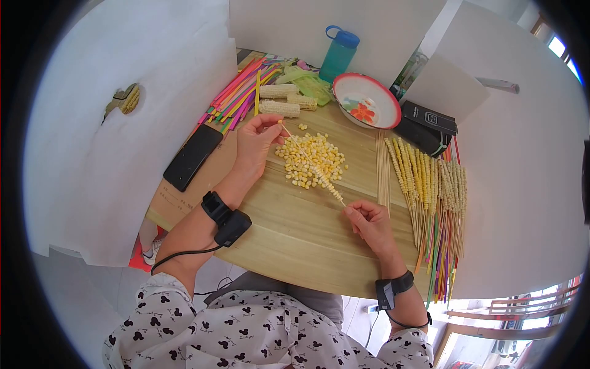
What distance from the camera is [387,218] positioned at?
329 millimetres

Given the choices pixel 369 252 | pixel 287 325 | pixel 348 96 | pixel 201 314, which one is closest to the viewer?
pixel 201 314

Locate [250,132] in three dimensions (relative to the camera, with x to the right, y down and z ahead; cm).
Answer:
(-10.8, -9.0, 32.2)

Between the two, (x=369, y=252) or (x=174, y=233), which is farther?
(x=369, y=252)

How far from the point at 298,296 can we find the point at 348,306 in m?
0.757

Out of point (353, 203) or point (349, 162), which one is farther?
point (349, 162)

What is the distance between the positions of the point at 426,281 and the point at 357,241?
241mm

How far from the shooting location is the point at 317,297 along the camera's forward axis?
0.434m

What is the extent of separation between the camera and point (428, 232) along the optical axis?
40.7 cm

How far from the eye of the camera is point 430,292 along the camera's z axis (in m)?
0.355

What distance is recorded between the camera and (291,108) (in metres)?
0.440

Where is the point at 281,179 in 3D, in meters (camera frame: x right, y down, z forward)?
(-0.062, -0.006, 0.400)

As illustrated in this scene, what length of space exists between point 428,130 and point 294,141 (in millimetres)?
400

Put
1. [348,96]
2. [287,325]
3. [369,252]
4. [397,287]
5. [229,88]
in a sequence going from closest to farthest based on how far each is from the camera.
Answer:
[287,325], [397,287], [369,252], [229,88], [348,96]

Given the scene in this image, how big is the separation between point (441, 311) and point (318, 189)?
1605 millimetres

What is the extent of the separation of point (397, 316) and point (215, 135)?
22.65 inches

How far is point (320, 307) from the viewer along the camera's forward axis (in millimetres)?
416

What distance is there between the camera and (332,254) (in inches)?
13.81

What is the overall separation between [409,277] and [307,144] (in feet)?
1.202

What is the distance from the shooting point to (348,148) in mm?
462

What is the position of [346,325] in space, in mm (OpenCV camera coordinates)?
(224, 891, 910)

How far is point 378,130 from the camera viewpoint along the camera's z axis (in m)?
0.508
